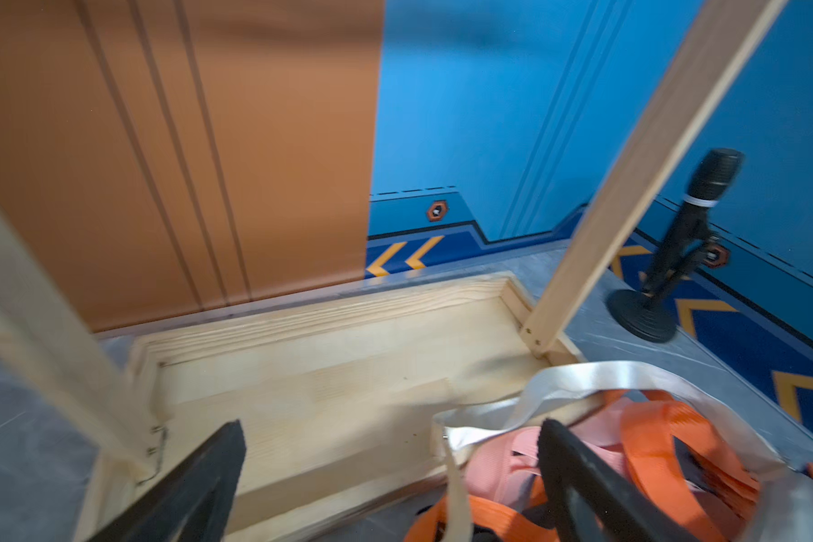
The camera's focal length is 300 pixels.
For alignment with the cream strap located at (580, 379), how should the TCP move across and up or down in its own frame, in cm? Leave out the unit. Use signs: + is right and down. [+23.2, +20.1]
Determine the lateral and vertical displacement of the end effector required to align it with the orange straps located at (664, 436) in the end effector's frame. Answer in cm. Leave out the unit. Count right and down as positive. [+26.3, +18.4]
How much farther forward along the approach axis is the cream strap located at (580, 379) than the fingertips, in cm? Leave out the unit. 21.4
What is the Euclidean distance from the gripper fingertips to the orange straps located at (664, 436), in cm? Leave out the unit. 34.7
